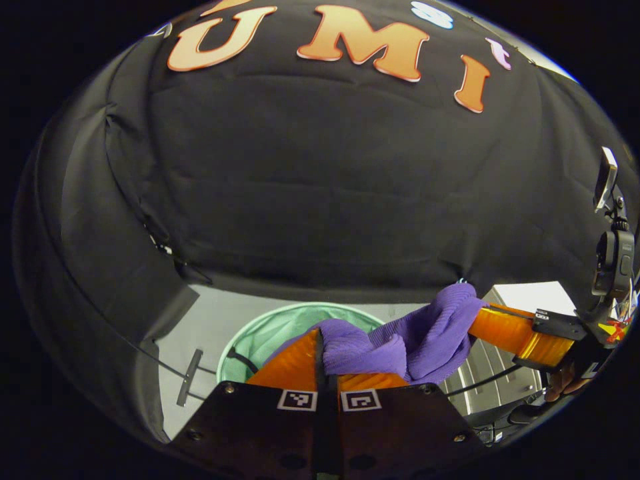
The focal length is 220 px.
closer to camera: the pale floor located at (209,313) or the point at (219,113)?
point at (219,113)
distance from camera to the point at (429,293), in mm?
977
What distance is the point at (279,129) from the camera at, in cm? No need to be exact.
51
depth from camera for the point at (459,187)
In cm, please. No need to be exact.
59
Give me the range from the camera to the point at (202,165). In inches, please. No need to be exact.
22
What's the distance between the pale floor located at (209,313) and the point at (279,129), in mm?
936
